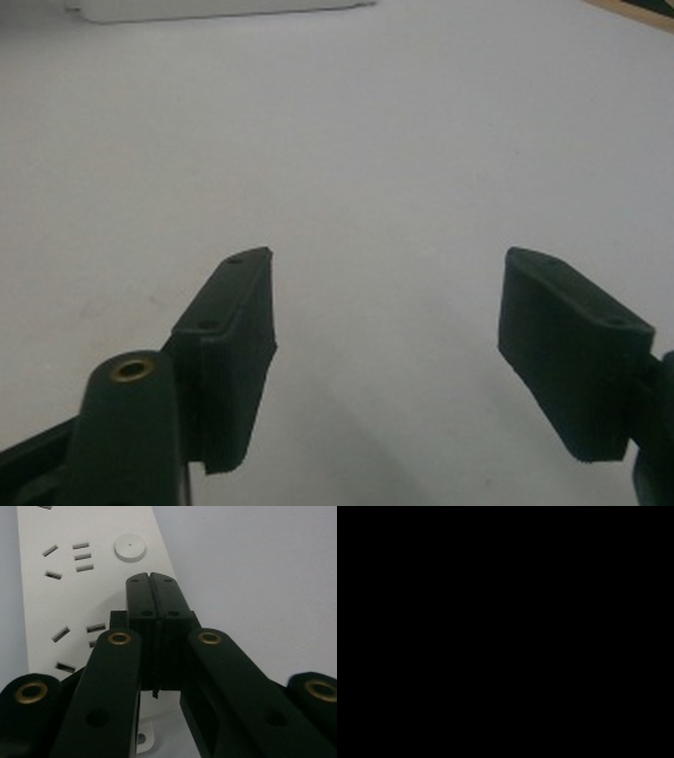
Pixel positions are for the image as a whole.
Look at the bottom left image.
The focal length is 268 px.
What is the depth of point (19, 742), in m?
0.049
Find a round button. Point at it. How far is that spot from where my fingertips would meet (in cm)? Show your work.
Where the fingertips would meet: at (143, 599), depth ≈ 10.8 cm
Round button: at (129, 548), depth ≈ 12.3 cm
Ahead = object depth - fingertip depth = 12.3 - 10.8 = 1.5 cm
Right of the fingertips ≈ -0.6 cm
Down from the fingertips ≈ -2.4 cm
Straight-line distance = sqrt(ahead^2 + right^2 + down^2) = sqrt(1.5^2 + (-0.6)^2 + (-2.4)^2) = 2.9 cm
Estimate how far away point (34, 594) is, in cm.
11.5
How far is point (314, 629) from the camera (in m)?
0.144
